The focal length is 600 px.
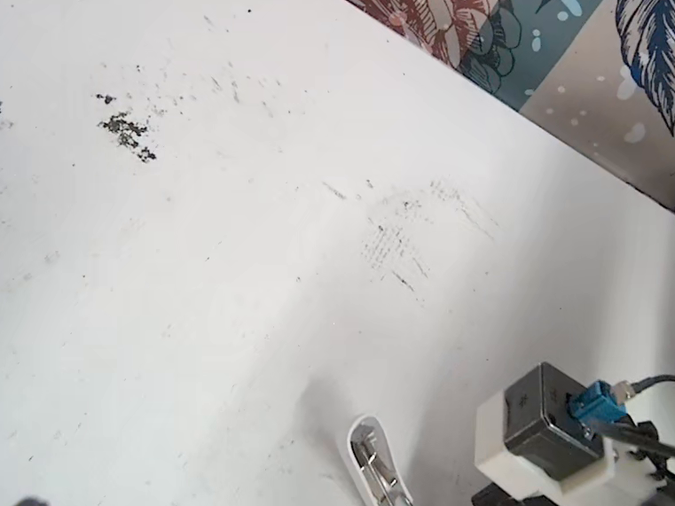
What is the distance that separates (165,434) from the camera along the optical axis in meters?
0.35

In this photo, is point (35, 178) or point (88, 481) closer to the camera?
point (88, 481)

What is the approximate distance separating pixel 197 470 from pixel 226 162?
20.6 cm

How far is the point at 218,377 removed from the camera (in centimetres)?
37.3

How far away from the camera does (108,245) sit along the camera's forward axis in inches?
15.34

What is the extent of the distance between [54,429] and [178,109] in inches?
9.18

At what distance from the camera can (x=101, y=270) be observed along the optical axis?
37.9 centimetres

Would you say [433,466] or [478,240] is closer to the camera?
[433,466]

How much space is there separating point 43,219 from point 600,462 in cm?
33.5

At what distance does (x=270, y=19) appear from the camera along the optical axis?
547 millimetres

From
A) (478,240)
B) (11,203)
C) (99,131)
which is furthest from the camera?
(478,240)

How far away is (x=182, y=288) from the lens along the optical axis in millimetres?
392

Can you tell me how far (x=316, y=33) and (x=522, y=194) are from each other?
9.47 inches

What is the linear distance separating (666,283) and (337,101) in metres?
0.34

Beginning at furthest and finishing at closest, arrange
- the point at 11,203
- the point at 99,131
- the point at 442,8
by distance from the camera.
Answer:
1. the point at 442,8
2. the point at 99,131
3. the point at 11,203

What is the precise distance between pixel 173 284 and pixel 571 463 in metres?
0.25

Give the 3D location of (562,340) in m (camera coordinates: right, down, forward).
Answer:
(0.176, 0.061, 0.477)

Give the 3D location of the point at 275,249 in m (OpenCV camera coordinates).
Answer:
(-0.044, -0.005, 0.429)

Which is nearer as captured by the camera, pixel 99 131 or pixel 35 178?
pixel 35 178

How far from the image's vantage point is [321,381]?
39.4 centimetres

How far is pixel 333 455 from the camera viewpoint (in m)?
0.37

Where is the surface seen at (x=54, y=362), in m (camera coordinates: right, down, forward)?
(-0.158, 0.055, 0.345)

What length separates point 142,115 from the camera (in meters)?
0.45
